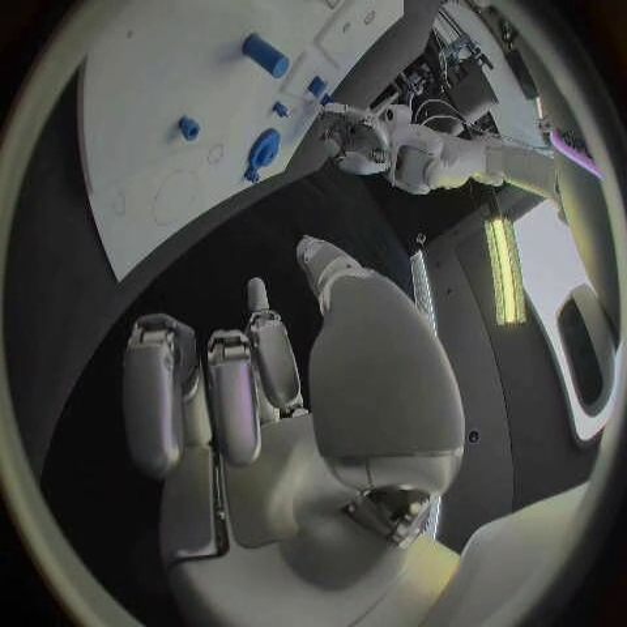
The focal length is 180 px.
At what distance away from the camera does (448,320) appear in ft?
4.79

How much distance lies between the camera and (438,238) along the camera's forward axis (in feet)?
7.07

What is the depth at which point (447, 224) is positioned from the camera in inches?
79.46

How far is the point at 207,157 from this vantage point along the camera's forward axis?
15.4 cm

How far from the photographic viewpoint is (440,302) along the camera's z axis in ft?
5.42

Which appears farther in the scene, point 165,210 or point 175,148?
point 165,210

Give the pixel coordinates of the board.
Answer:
[171,79]

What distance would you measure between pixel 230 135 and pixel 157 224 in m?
0.12

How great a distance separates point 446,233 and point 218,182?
9.689 ft

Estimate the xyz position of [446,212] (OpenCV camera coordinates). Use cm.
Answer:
(200.9, -117.7, 195.1)

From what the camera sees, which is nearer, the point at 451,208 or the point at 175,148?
the point at 175,148

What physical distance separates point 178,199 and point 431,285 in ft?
7.99

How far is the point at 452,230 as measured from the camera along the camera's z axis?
1.94 meters

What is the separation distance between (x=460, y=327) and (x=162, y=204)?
6.554ft

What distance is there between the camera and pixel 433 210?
6.683ft

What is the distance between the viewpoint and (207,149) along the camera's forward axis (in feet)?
0.48

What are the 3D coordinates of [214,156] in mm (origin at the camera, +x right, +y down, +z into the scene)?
(-113, -152, 164)
